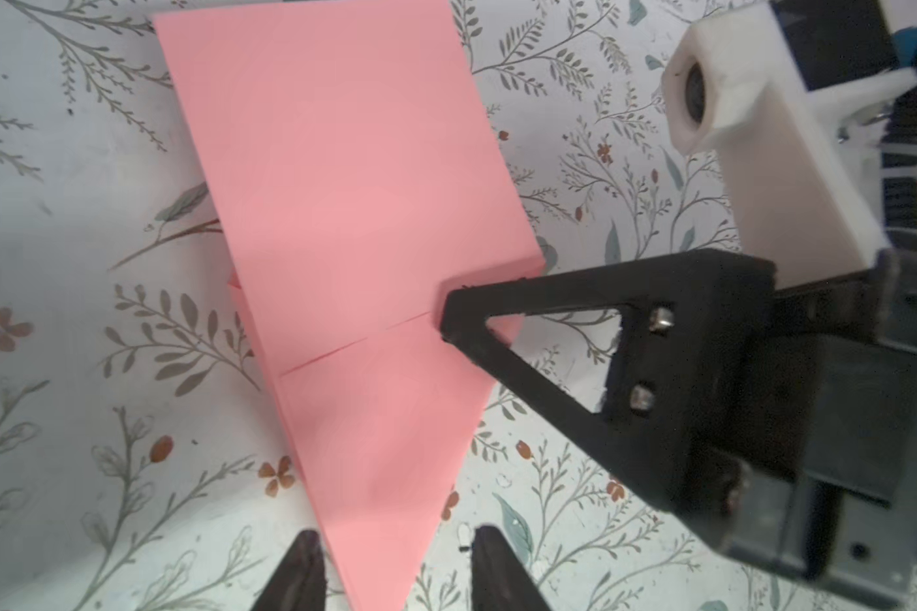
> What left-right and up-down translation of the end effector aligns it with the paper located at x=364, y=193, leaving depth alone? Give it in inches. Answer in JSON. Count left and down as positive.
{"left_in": 0.5, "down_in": -2.0}
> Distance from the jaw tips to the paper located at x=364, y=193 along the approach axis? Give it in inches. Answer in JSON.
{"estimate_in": 3.5}
